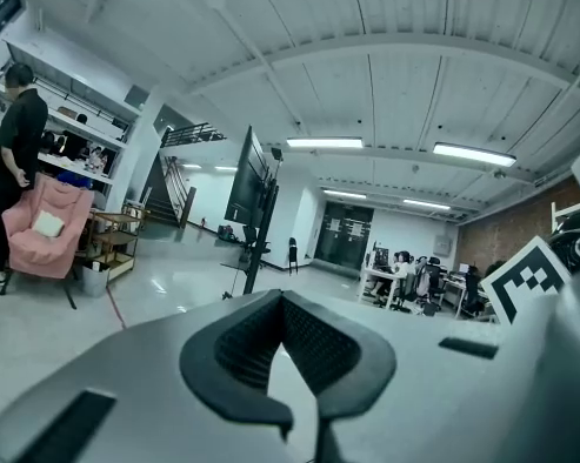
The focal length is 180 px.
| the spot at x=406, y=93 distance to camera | 1.5 m. |
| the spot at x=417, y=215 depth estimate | 5.3 m. |
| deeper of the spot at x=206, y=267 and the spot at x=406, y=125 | The spot at x=206, y=267. |
